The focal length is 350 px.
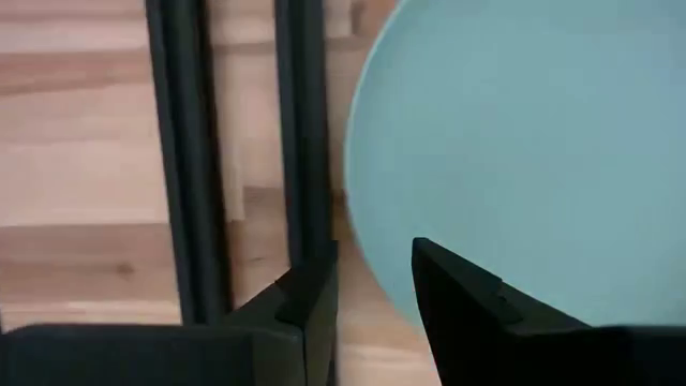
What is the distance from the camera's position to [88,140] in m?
0.17

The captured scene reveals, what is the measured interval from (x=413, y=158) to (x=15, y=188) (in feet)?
0.68

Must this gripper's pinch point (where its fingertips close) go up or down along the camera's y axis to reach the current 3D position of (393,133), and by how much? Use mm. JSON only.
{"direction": "up", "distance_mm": 50}

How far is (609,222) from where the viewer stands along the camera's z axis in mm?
172

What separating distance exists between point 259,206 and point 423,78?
10.2 cm

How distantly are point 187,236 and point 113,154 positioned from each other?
0.189 feet

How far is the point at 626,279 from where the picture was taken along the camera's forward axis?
0.18 metres

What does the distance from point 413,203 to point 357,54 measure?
7.7 centimetres

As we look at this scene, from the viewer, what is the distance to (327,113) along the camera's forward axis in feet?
0.56

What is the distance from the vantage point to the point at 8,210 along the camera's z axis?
0.597 feet

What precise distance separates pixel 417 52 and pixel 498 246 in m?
0.10

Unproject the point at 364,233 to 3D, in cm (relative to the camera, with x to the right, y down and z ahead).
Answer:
(1.0, 1.8, 17.3)

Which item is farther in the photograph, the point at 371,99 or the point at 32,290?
the point at 32,290

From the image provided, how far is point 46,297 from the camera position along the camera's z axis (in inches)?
7.41

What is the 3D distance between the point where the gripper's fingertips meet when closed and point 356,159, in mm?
70

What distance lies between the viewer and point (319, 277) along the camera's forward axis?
0.08 meters

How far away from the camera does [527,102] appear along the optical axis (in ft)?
0.55

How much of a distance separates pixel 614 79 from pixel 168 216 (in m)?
0.23

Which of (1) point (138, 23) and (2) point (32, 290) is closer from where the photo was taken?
(1) point (138, 23)

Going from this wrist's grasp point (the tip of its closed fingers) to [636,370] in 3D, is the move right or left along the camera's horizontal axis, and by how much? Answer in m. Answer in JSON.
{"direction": "right", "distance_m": 0.020}

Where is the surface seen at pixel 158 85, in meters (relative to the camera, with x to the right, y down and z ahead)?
(-0.087, -0.051, 0.159)

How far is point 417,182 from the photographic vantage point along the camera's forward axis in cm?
17.1

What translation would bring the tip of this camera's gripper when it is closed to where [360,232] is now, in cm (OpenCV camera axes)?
(-0.3, -0.1, 6.4)

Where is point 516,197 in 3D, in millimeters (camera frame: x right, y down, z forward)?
(85, 1, 172)

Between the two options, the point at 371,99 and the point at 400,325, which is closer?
the point at 371,99
